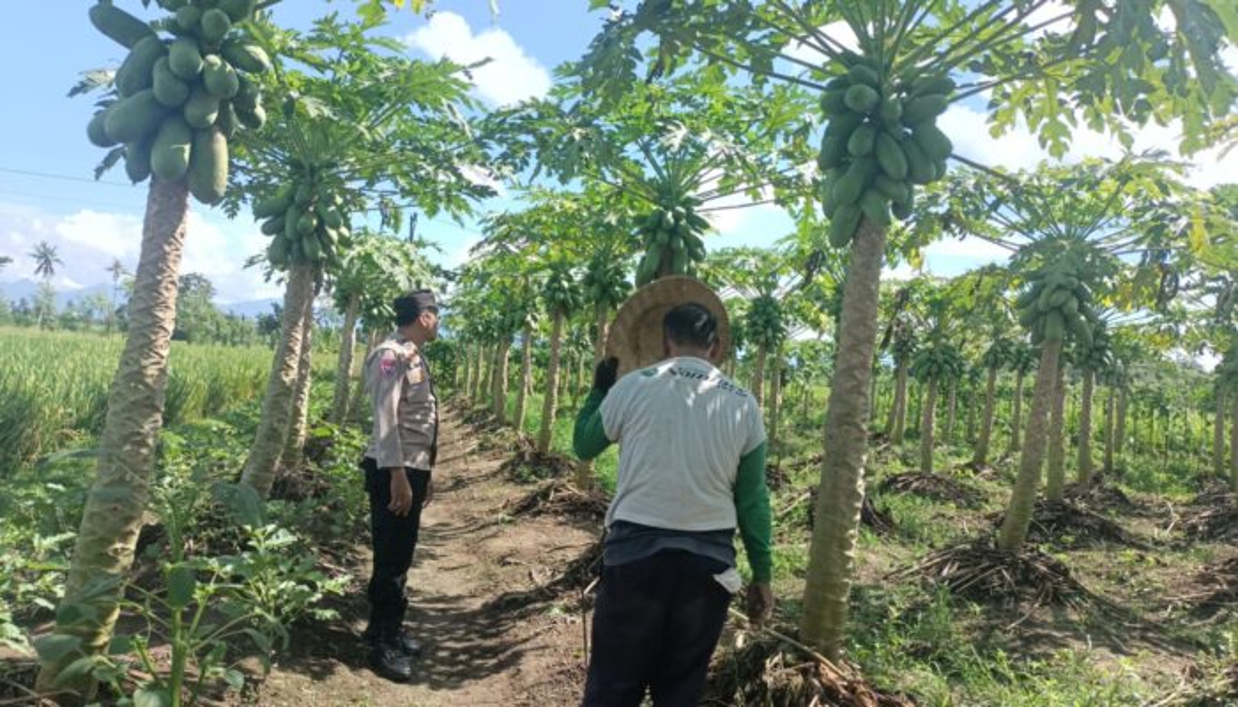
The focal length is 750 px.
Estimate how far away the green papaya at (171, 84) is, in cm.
305.3
